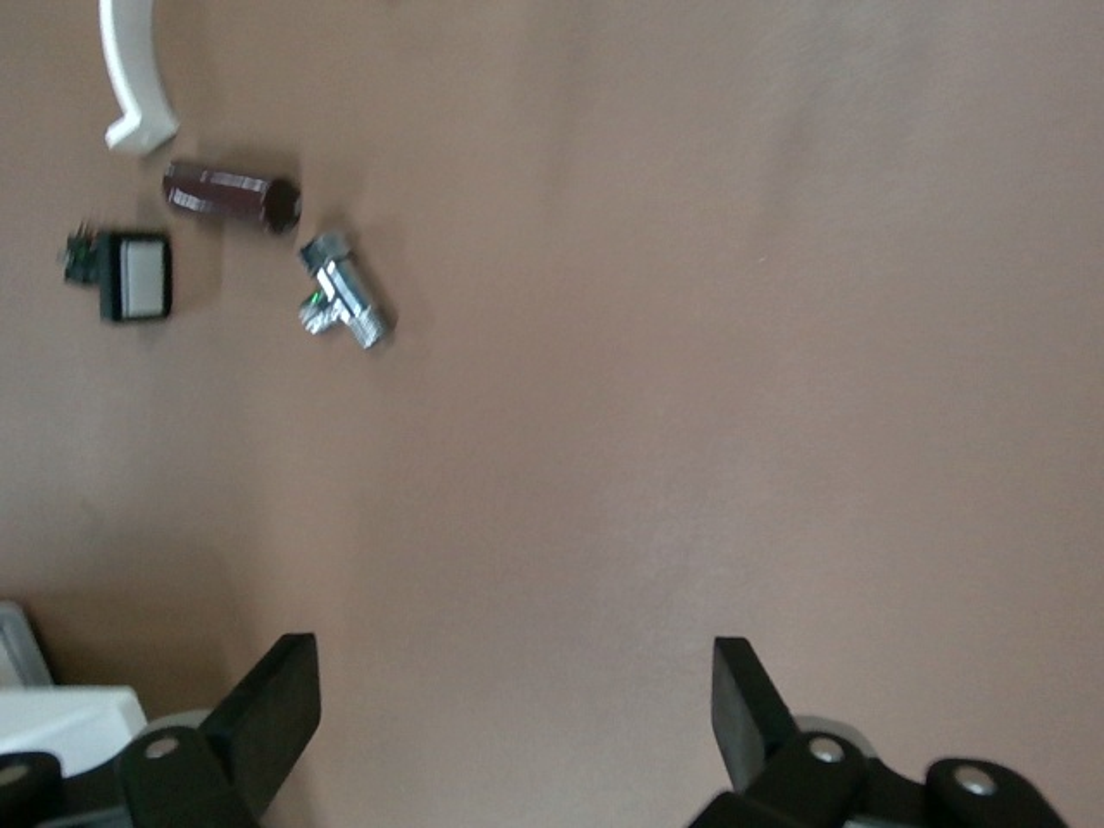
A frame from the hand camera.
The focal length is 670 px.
required jaw opening for the brown cylinder near (x=197, y=188):
2 centimetres
measured depth of the brown cylinder near (x=197, y=188):
33 centimetres
